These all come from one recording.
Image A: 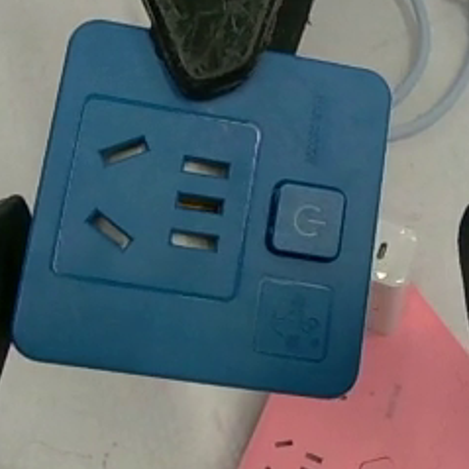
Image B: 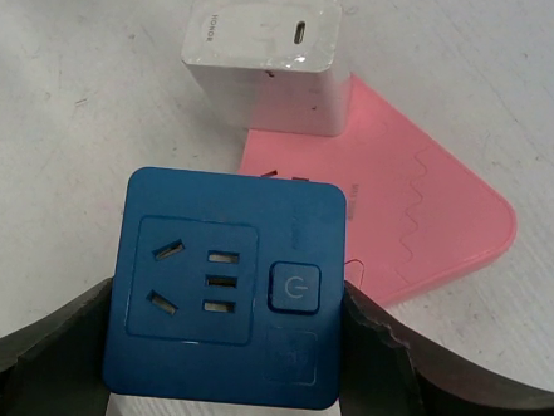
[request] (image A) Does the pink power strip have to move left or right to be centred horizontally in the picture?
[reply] Left.
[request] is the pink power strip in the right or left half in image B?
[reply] Right.
